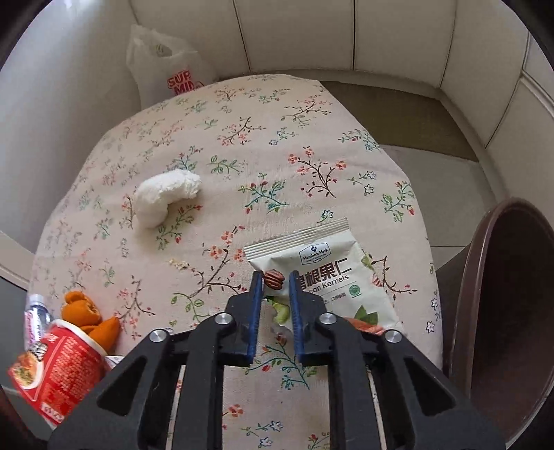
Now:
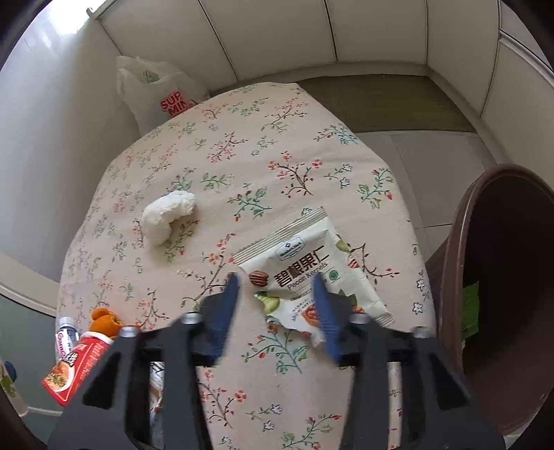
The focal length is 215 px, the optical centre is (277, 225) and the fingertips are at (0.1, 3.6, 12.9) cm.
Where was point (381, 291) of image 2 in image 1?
[398, 308]
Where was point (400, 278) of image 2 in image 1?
[416, 296]
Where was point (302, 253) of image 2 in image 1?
[324, 261]
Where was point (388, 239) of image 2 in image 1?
[408, 255]
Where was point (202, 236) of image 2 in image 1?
[204, 225]
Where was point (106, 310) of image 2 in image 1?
[82, 294]
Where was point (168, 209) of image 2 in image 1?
[169, 188]
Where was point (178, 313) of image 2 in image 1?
[167, 311]
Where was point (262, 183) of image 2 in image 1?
[280, 176]
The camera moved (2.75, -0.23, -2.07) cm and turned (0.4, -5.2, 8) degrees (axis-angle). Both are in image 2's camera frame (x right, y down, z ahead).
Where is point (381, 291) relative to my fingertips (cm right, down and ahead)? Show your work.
In image 1: (398, 308)
Lens distortion: too large to triangulate
Estimated depth ≈ 13.5 cm
Right of the camera ≈ 7.5 cm
Down from the camera ≈ 4.7 cm
Offset = (right, down, depth) - fingertips = (7.5, 4.7, 13.5) - (0.1, 3.6, 12.9) = (7.4, 1.1, 0.6) cm
Between the fingers? no
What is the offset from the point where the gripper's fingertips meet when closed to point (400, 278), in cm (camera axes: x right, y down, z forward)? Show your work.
In image 1: (416, 296)
Lens distortion: too large to triangulate
Estimated depth ≈ 13.5 cm
Right of the camera ≈ 9.0 cm
Down from the camera ≈ 3.9 cm
Offset = (right, down, depth) - fingertips = (9.0, 3.9, 13.5) - (0.1, 3.6, 12.9) = (8.9, 0.3, 0.6) cm
Between the fingers? no
